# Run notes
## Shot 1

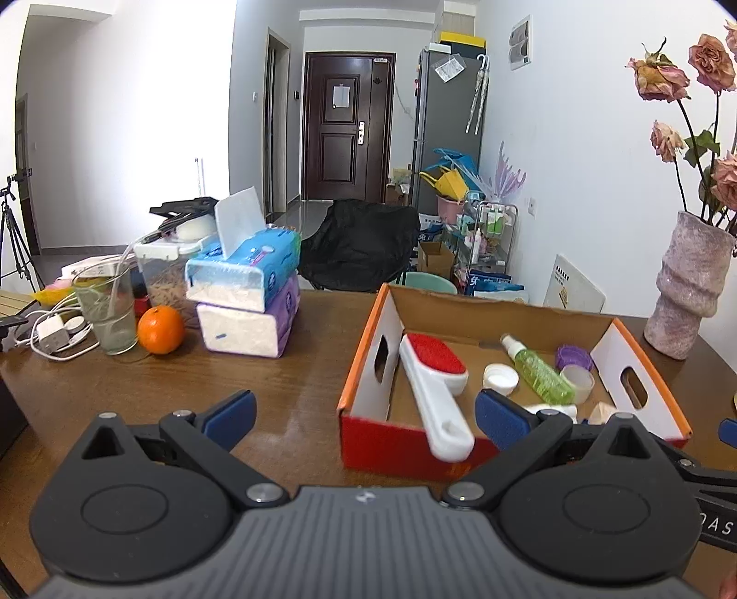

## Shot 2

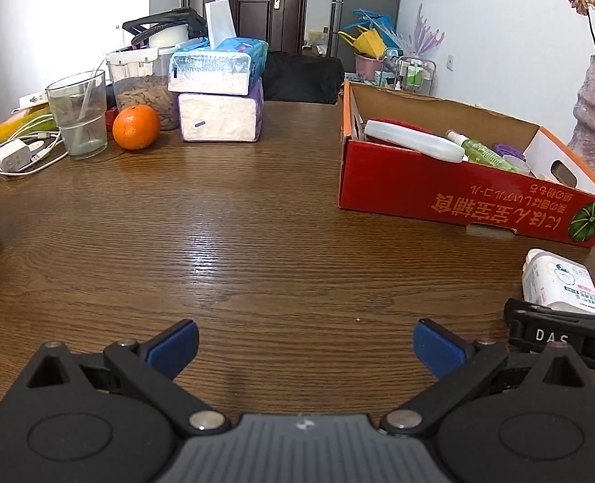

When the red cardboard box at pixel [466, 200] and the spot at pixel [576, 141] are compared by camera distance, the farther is the spot at pixel [576, 141].
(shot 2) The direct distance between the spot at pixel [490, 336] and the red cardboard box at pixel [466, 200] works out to 5.2 inches.
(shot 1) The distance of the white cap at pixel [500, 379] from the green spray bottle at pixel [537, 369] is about 1.8 inches.
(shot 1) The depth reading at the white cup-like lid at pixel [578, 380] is 13.8 inches.
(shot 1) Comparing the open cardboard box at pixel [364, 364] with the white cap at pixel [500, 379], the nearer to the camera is the open cardboard box.
